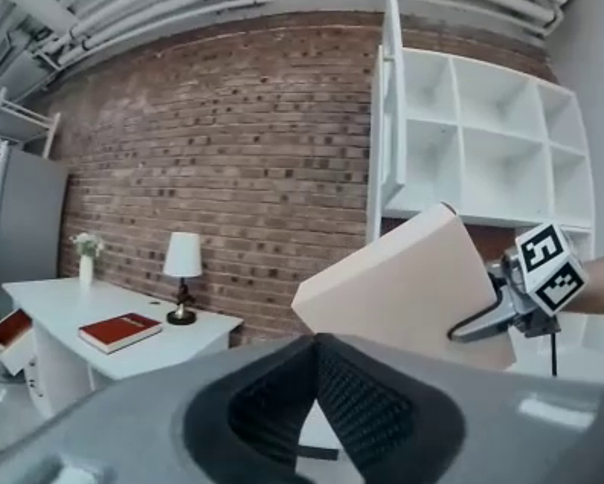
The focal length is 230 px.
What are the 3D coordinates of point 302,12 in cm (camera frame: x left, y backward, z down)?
(1.9, -105.2, -142.4)

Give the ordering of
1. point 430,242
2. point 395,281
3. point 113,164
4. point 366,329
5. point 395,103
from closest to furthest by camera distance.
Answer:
point 430,242 < point 395,281 < point 366,329 < point 395,103 < point 113,164

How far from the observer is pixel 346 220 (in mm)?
1015

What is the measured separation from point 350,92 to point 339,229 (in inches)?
27.54

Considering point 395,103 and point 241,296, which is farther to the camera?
point 241,296

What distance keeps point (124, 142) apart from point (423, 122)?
170.2 centimetres

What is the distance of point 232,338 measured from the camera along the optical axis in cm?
109.5

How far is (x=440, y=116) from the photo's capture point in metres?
0.793

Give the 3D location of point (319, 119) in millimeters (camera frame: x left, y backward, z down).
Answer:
(-81, -1030, -595)

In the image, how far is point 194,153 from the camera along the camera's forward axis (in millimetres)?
1140

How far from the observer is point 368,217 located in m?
0.898

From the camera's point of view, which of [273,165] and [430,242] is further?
[273,165]

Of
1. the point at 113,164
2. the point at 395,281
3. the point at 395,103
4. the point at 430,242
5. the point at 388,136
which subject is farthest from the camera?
the point at 113,164

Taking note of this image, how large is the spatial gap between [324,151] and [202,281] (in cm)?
87.8

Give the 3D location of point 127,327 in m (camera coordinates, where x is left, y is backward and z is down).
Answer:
(0.620, -0.699, 0.310)

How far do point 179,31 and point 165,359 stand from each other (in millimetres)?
2034

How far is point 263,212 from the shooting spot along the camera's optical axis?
107.6cm

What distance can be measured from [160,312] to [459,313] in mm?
1159

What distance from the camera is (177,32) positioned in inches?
47.49

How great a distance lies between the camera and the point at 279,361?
8.9 centimetres

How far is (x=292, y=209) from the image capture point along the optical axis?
1.054m

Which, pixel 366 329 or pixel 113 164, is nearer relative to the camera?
pixel 366 329

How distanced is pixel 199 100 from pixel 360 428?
1.527 m
